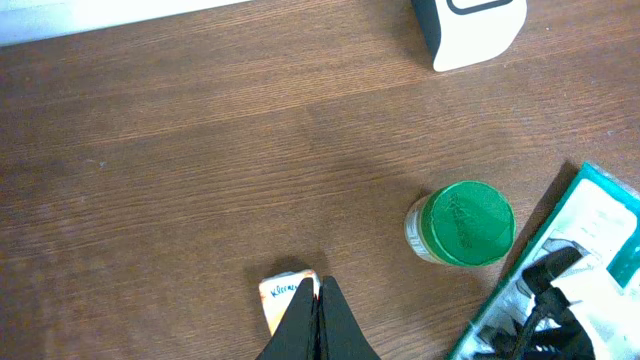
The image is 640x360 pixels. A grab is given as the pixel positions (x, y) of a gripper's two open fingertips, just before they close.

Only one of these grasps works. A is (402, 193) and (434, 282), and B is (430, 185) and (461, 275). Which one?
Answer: B

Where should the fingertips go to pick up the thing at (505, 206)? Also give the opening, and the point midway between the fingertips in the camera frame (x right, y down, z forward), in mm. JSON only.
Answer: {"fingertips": [[442, 177], [470, 278]], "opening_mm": 87, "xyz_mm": [114, 39, 274]}

